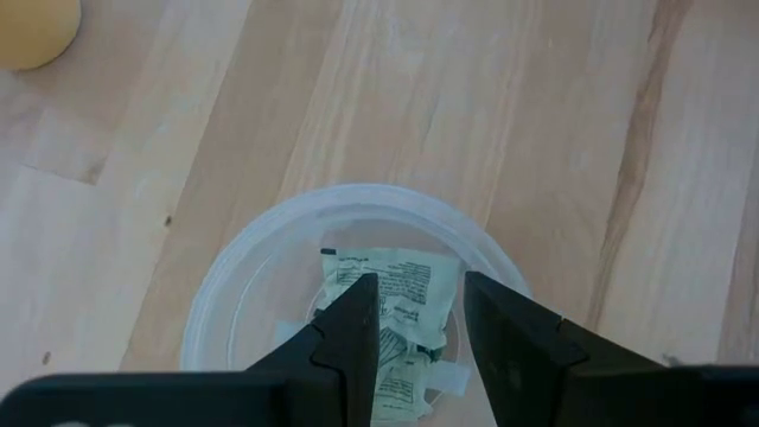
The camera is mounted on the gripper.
- Can you tell how far the orange cup is from the camera, in cm? Reply in plain English.
- Roughly 18.4 centimetres.
- Sideways distance, fingertips to the orange cup, in cm? Reply in plain English.
- Roughly 17.7 centimetres to the left.
